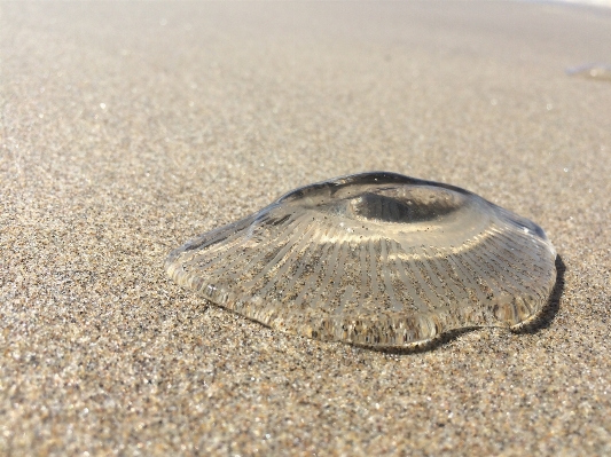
In real life, the translucent jellyfish bell is about 8cm long.
